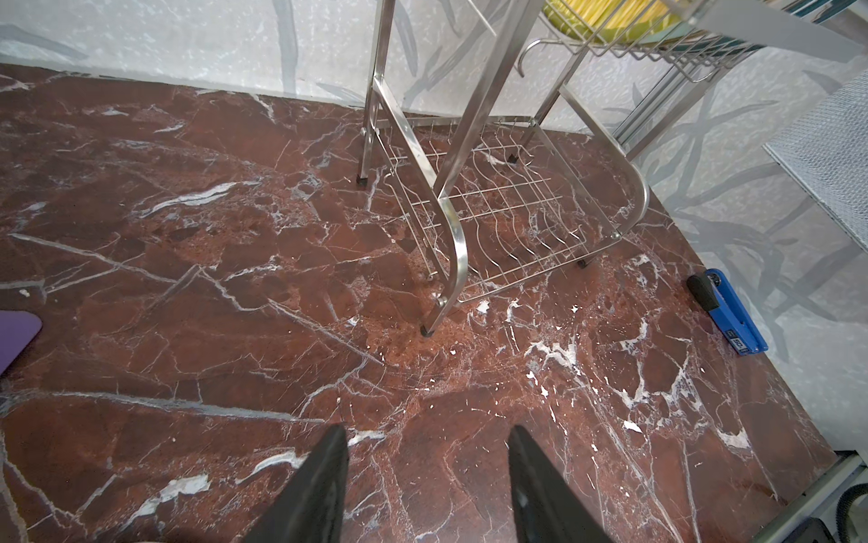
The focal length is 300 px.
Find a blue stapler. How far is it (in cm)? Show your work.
Pixel: (709, 287)
Edges: (714, 322), (742, 304)
Size in pixels = √((742 - 714)² + (322 - 304)²) = 33 px
True size ≈ 6.1 cm
Depth = focal length × true size / size in pixels = 300 × 6.1 / 33 = 55.5 cm
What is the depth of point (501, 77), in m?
0.185
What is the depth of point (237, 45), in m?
0.439
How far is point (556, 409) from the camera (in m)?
0.379
